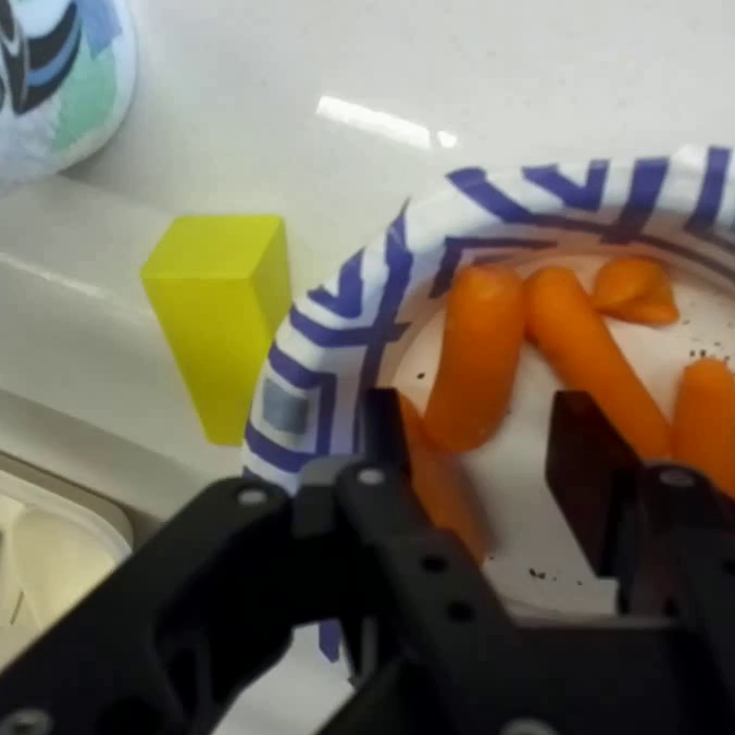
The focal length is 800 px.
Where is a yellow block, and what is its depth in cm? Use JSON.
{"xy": [217, 325], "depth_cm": 19.1}
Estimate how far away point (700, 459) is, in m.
0.178
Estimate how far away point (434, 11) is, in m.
0.173
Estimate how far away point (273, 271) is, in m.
0.193
